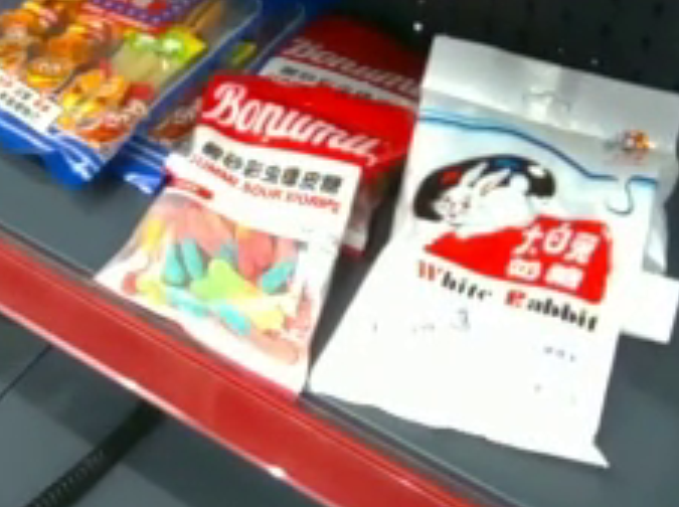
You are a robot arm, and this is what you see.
Planning a pinch grasp on the white candy bag: how wide is it? Tell me briefly. -> Something like 0.127 meters.
distance from camera to the white candy bag? Answer in a sentence. -> It's 0.486 meters away.
